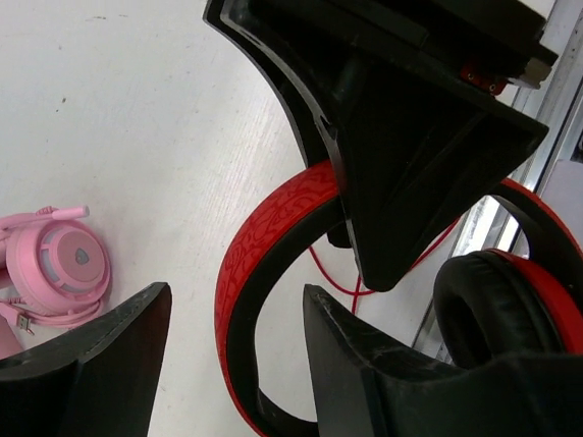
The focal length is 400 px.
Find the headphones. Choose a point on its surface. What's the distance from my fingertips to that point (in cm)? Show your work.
Where the fingertips would meet: at (234, 293), depth ~ 14.9 cm
Headphones: at (45, 254), depth ~ 37.9 cm
Forward = object depth - fingertip depth = 37.9 - 14.9 = 23.0 cm
Right of the fingertips ~ -18.9 cm
Down from the fingertips ~ -1.1 cm
Distance = sqrt(forward**2 + right**2 + down**2) = sqrt(23.0**2 + (-18.9)**2 + (-1.1)**2) = 29.8 cm
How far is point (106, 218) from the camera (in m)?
0.467
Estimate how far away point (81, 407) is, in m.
0.076
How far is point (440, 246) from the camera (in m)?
0.335
